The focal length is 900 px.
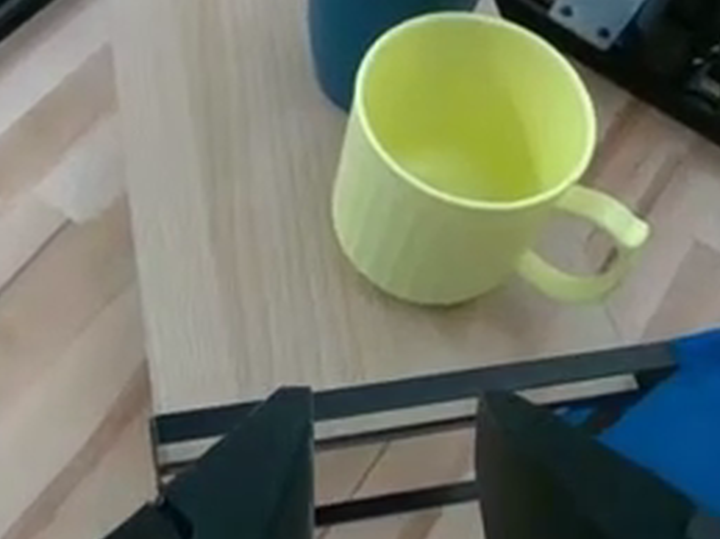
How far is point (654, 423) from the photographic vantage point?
528 millimetres

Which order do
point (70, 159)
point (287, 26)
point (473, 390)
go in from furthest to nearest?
point (70, 159), point (287, 26), point (473, 390)

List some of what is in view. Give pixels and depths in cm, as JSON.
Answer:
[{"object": "mug", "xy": [471, 156], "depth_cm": 38.2}]

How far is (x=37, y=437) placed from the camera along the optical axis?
47.4cm

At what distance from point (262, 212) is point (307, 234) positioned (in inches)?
0.87

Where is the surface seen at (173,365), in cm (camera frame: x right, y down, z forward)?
(-7.4, 3.8, 35.3)

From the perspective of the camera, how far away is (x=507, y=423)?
0.312 ft

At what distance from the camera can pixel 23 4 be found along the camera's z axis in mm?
601

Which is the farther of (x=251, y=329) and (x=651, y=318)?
(x=651, y=318)

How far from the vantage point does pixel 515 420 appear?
9.6 cm

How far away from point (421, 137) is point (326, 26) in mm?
62

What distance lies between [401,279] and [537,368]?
6.2cm

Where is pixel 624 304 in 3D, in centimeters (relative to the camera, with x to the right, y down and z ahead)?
(16.5, 2.2, 57.5)

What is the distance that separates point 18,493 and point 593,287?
309 mm

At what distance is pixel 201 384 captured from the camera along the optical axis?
351 millimetres

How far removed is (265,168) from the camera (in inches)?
15.99

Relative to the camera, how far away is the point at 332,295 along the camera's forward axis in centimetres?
37.8
